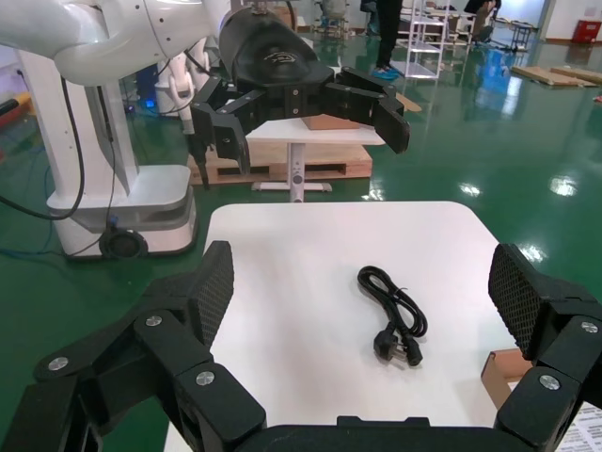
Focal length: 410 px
Q1. Camera distance of pixel <514, 426>? (in mm)
A1. around 68 mm

Q2. Find the distance between pixel <188, 363> and the camera. (in mm)
A2. around 88 mm

Q3. What's the depth of pixel <516, 407> in this frame? (in mm)
A3. around 72 mm

